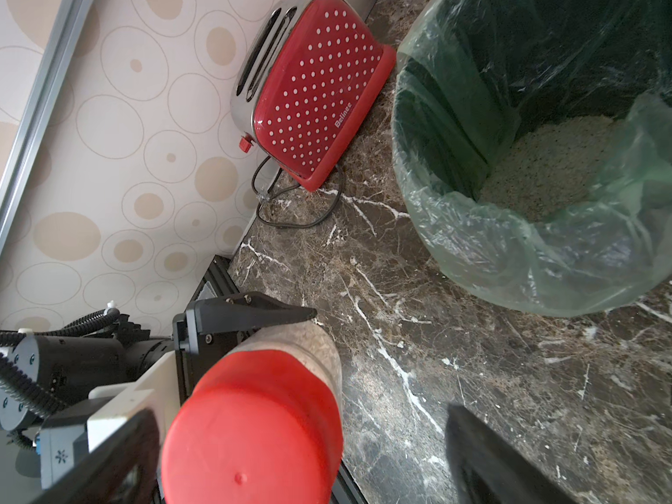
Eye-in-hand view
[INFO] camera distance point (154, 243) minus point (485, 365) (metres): 0.262
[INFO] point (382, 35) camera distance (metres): 0.602
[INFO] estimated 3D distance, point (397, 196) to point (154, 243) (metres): 0.549
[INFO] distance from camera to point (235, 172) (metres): 0.688
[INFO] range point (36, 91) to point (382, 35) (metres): 0.599
